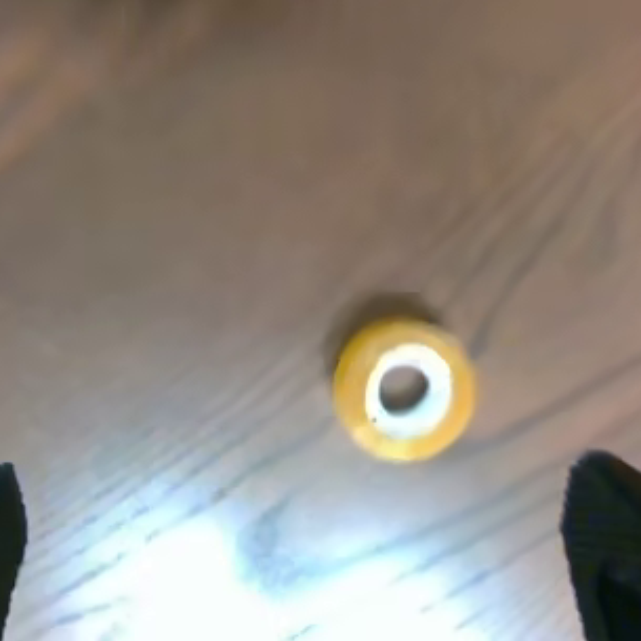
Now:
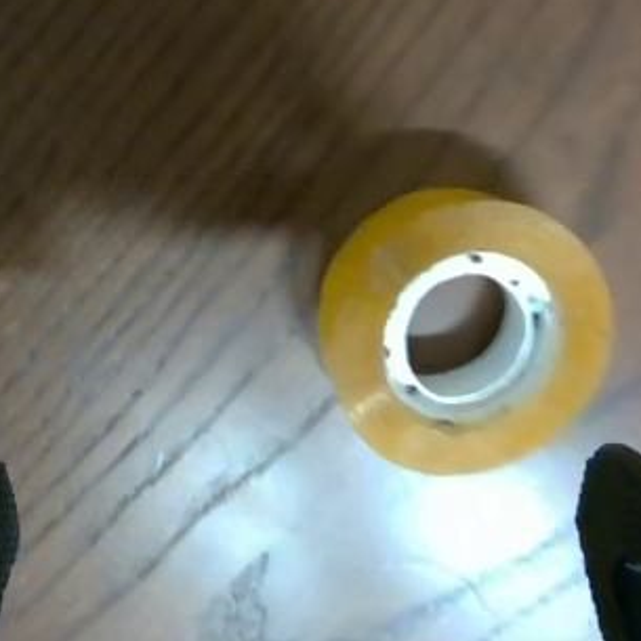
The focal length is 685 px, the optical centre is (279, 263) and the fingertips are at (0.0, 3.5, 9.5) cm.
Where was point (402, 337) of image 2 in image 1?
[376, 391]
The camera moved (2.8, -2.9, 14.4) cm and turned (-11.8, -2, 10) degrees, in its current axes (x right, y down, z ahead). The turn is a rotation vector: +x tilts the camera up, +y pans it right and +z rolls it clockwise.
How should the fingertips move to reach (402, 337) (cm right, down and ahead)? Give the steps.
In image 1: (376, 391)
Lens distortion: small
Without the rotation = (376, 391) rotated by (11.8, 2, -10) degrees = (407, 229)
Shift in y = 229 − 337 = -108 px
Pixels from centre = 229 − 263 = -34 px
Depth = (focal length × move down − pixels from centre × move ahead) / shift = (685 × (-2.9) − (-34) × 14.4) / (-108) = (-1986.5 − (-489.6)) / (-108) = -1496.9 / (-108) = 13.9 cm
Right of the camera = (x − centre x) × depth / focal length = (402 − 279) × 13.9 / 685 = 2.5 cm
Down from the camera = (y − centre y) × depth / focal length = (337 − 263) × 13.9 / 685 = 1.5 cm
From the fingertips = (right, down, depth) − fingertips = (2.5, 1.5, 13.9) − (0.0, 3.5, 9.5) = (2.5, -2.0, 4.4) cm
Is that point where the fingertips would close? no
